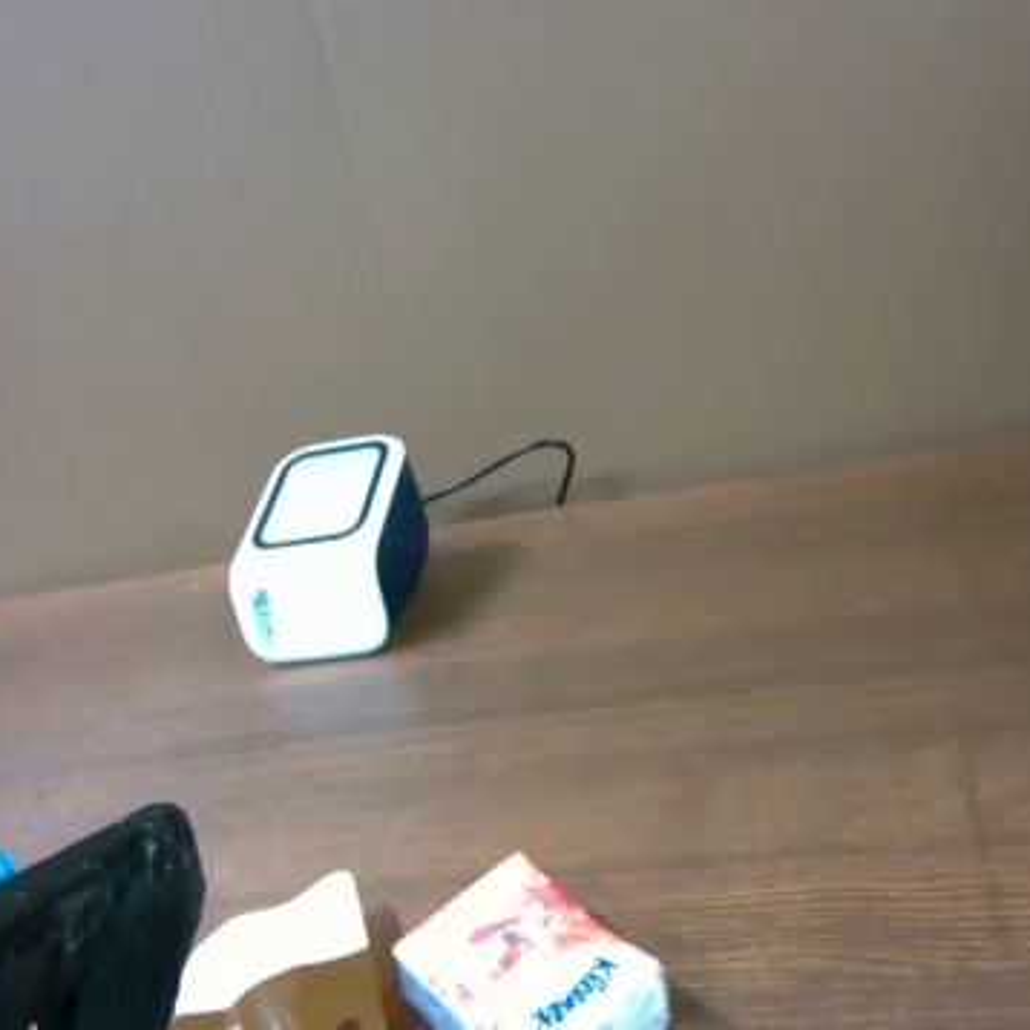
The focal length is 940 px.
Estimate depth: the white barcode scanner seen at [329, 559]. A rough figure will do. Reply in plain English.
The picture puts the white barcode scanner seen at [329, 559] at a depth of 503 mm.
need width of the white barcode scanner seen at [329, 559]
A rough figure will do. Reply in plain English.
The white barcode scanner seen at [329, 559] measures 108 mm across.
